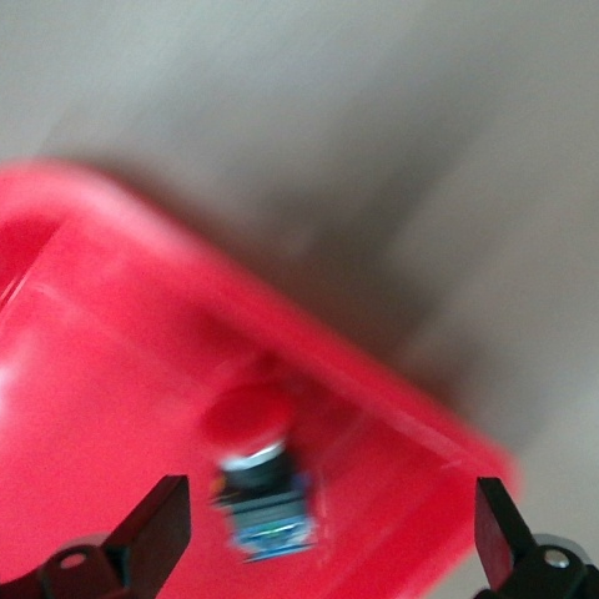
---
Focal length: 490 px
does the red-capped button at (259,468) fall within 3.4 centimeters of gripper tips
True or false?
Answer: False
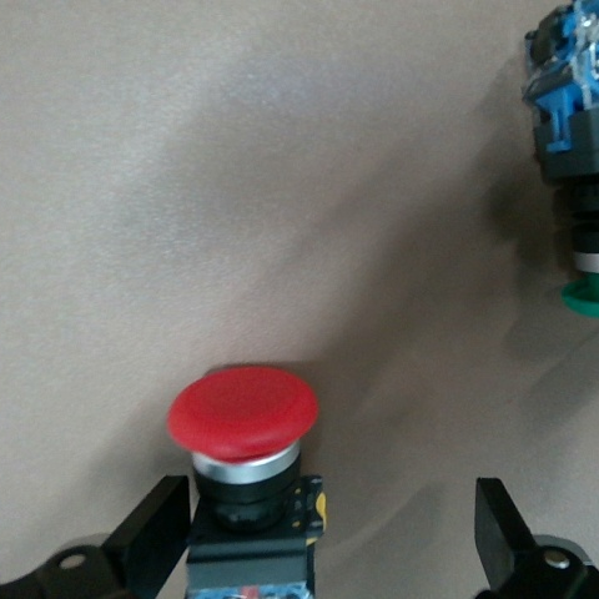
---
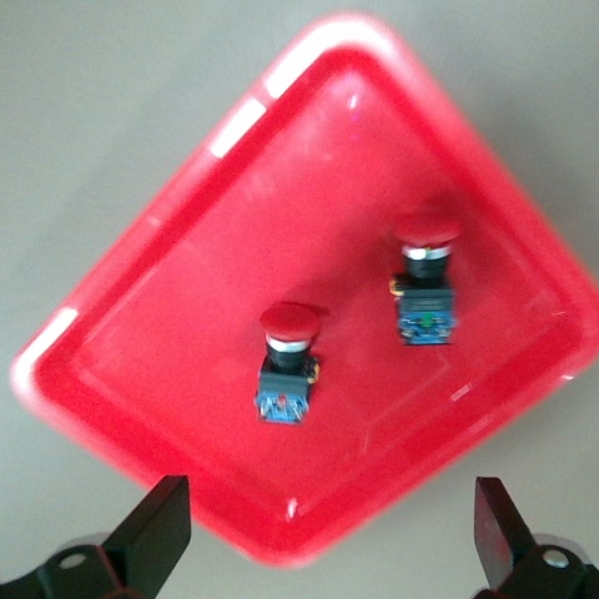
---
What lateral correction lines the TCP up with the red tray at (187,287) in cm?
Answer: From here, 10.7 centimeters to the left.
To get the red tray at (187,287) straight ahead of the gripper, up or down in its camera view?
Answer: Up, in the image.
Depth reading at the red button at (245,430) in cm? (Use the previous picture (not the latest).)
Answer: About 12.7 centimeters from the camera.
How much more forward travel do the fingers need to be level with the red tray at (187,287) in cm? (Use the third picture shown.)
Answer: Estimated 16.0 centimeters.
